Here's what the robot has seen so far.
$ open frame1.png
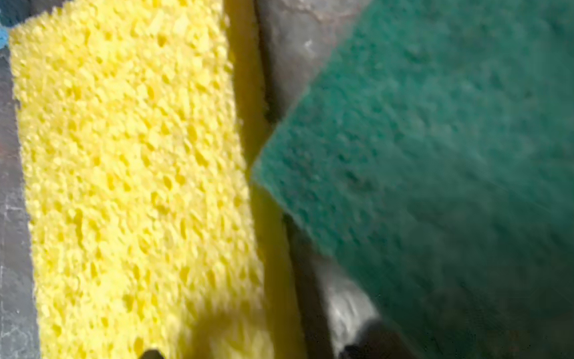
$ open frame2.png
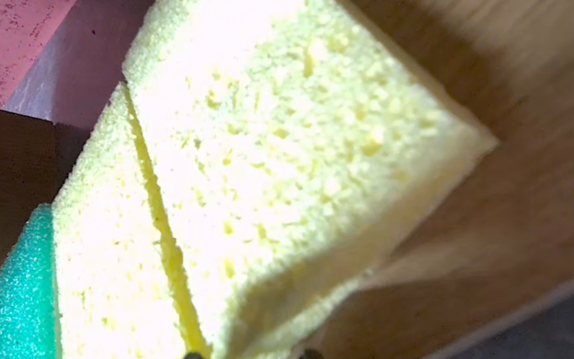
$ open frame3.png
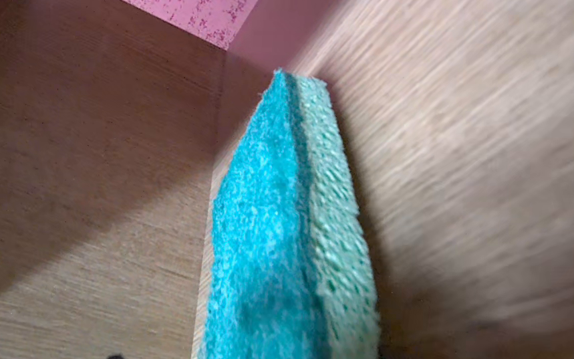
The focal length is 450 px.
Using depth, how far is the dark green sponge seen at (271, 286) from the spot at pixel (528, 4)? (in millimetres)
around 89 mm
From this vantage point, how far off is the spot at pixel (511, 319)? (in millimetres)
around 91 mm
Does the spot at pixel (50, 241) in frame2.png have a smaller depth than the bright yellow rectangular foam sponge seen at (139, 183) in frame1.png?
no
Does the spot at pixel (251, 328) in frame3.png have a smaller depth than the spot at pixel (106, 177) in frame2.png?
yes
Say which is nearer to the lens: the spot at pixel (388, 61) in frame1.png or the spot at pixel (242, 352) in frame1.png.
the spot at pixel (388, 61) in frame1.png
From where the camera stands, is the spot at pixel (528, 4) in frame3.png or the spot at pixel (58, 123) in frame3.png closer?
the spot at pixel (528, 4) in frame3.png
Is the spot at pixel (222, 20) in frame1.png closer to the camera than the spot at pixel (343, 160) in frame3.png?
yes
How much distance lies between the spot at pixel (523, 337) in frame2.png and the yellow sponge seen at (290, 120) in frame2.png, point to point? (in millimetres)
around 62 mm
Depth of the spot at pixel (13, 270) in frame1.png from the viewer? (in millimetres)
around 156 mm
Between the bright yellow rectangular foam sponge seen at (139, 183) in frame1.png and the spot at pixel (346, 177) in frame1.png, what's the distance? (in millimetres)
around 52 mm
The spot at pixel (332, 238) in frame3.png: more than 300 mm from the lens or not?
no
